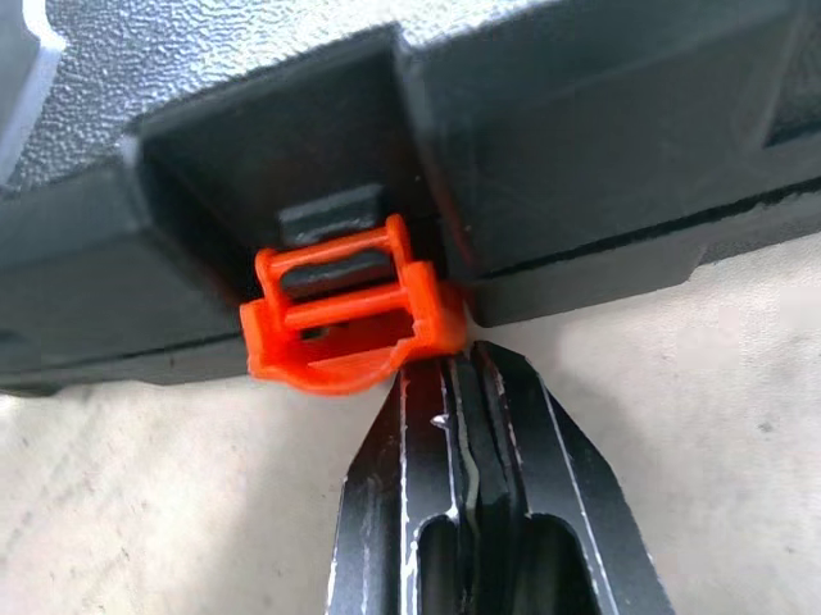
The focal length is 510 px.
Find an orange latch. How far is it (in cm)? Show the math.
Position in the image: (380, 327)
Edges: (330, 240), (368, 385)
Size in pixels = sqrt((368 - 330)^2 + (385 - 240)^2) = 150 px
Actual size ≈ 2.1 cm
Depth = focal length * actual size / size in pixels = 510 * 2.1 / 150 = 7.1 cm
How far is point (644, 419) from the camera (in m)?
0.082
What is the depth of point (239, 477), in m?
0.104
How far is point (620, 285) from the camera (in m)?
0.087
